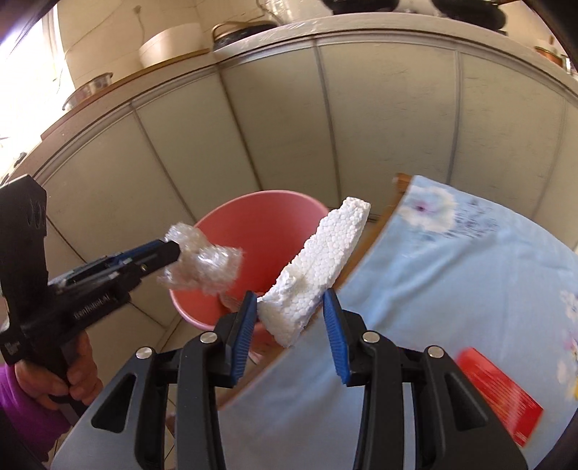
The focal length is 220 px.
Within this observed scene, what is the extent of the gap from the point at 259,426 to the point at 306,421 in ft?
0.13

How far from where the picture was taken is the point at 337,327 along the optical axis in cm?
8.6

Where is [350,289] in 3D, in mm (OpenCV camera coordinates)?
(57, 49, 203)

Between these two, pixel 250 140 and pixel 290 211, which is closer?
pixel 290 211

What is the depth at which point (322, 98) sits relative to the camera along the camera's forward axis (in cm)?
57.7

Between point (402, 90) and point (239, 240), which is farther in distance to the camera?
point (402, 90)

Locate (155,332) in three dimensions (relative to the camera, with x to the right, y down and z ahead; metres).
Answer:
(-0.468, 0.326, 0.615)

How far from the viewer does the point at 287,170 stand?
86.9cm

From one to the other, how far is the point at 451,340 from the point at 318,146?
70.9 cm

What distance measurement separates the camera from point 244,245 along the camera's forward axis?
38.0 cm

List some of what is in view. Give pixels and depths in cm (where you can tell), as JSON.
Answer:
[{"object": "blue flowered cloth", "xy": [469, 274], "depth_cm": 17.9}, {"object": "white foam slab", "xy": [321, 267], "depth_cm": 12.8}, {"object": "red packet", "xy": [500, 393]}, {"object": "pink bucket", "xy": [267, 224], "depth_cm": 36.3}]

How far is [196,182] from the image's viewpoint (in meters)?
0.69

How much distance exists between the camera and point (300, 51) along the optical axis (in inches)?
18.81

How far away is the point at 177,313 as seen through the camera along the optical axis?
71.3 cm

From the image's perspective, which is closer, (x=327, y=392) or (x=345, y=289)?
(x=327, y=392)

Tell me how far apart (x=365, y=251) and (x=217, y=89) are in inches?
30.66

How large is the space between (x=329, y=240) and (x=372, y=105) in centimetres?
58.8

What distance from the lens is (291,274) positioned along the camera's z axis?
0.418 feet
